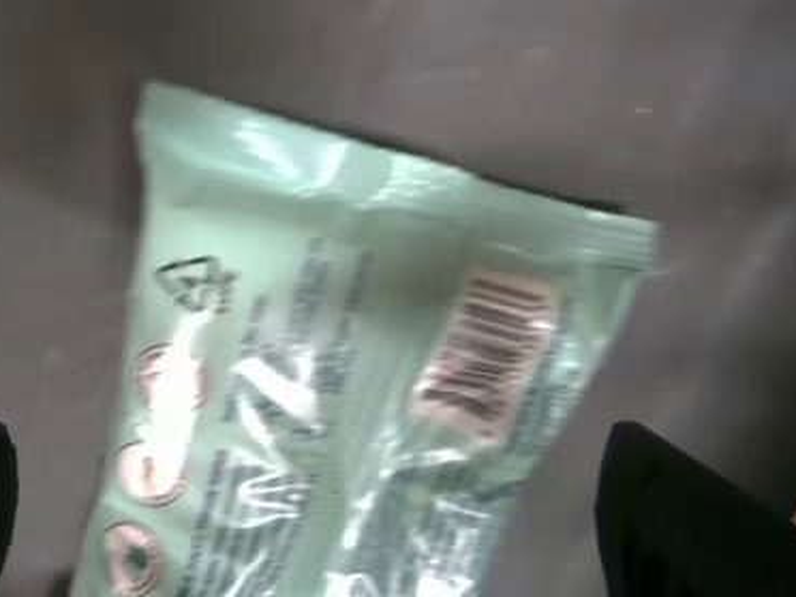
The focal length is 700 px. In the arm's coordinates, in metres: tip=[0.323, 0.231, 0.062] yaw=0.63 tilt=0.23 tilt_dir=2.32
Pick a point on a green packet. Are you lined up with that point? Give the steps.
Green packet: pixel (381, 300)
Where the gripper would land: (296, 358)
Offset right in the image ≈ 0.015 m
Offset up in the image ≈ 0.011 m
Image right, in the arm's axes = (cos(yaw), sin(yaw)) = (cos(0.63), sin(0.63)) = (0.808, 0.589)
Image up, in the arm's axes = (-sin(yaw), cos(yaw)) = (-0.589, 0.808)
Move = offset right * image right + offset up * image up = 0.015 * (0.808, 0.589) + 0.011 * (-0.589, 0.808) = (0.006, 0.018) m
New position = tip + move = (0.323, 0.231) + (0.006, 0.018) = (0.329, 0.249) m
Length of the move = sqrt(0.006^2 + 0.018^2) = 0.019 m
Lined up (within 0.02 m)? 0.019 < 0.02, so yes
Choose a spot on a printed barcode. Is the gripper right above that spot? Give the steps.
Printed barcode: pixel (499, 328)
Where the gripper would land: (296, 358)
Offset right in the image ≈ 0.036 m
Offset up in the image ≈ 0.007 m
Image right, in the arm's axes = (cos(yaw), sin(yaw)) = (cos(0.63), sin(0.63)) = (0.808, 0.589)
Image up, in the arm's axes = (-sin(yaw), cos(yaw)) = (-0.589, 0.808)
Move = offset right * image right + offset up * image up = 0.036 * (0.808, 0.589) + 0.007 * (-0.589, 0.808) = (0.025, 0.027) m
New position = tip + move = (0.323, 0.231) + (0.025, 0.027) = (0.348, 0.258) m
Length of the move = sqrt(0.025^2 + 0.027^2) = 0.037 m
Lined up (within 0.02 m)? 0.037 >= 0.02, so no
